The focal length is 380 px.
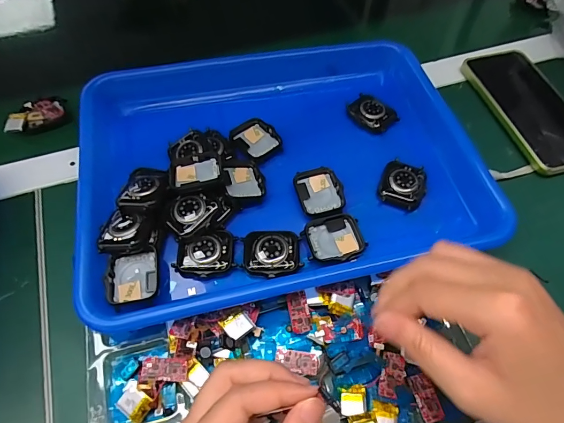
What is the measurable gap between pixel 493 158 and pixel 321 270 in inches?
9.13

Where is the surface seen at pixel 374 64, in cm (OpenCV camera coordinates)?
(9.7, -15.4, 39.9)

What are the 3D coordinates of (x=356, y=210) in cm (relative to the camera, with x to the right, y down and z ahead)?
(6.1, -0.1, 31.4)

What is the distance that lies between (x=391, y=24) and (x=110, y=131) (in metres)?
1.95

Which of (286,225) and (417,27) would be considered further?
(417,27)

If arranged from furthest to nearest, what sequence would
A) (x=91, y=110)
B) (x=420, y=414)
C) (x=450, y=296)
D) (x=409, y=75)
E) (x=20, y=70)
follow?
(x=20, y=70) > (x=409, y=75) > (x=91, y=110) > (x=420, y=414) > (x=450, y=296)

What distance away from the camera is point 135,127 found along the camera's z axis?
0.34 meters

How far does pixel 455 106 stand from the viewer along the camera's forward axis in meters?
0.42

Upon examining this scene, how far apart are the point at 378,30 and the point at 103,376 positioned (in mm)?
2092

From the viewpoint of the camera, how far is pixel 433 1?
177.6 cm

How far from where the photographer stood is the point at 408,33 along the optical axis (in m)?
1.93

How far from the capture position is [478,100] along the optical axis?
0.41 metres

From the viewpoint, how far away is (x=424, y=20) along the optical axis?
1.86 meters

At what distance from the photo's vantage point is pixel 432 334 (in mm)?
205

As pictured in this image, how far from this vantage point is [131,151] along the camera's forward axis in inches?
13.01

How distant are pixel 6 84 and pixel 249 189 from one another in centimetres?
167.3

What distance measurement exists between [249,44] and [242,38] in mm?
38

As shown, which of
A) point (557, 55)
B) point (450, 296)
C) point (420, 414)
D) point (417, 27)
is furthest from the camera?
point (417, 27)

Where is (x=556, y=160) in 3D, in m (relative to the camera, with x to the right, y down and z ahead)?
(0.335, -0.062, 0.462)

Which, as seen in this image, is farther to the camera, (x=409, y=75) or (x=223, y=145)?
(x=409, y=75)

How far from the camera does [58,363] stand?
0.918ft

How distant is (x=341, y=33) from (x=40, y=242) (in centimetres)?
201.9

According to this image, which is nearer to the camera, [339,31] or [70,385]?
[70,385]
